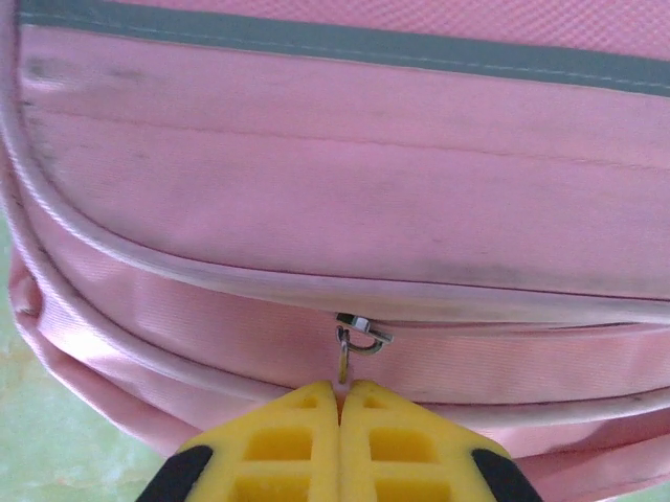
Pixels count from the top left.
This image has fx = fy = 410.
<question>From where this photo was taken, how far away is the surface at [120, 149], in cm? Round it.</question>
<answer>9 centimetres</answer>
<question>From where this photo was taken, how far away is the surface at [186, 100], in cm? Round it.</question>
<answer>9 centimetres</answer>
<question>From where this photo was taken, how far away is the surface at [461, 27], in cm? Round it.</question>
<answer>9 centimetres</answer>
<question>From where this photo was taken, how far away is the surface at [391, 275], in cm? Round it.</question>
<answer>8 centimetres</answer>
<question>From where this photo was taken, how far away is the surface at [521, 319], in cm? Round it.</question>
<answer>9 centimetres</answer>
<question>From where this photo was taken, how far away is the surface at [458, 396], in cm? Round it.</question>
<answer>10 centimetres</answer>
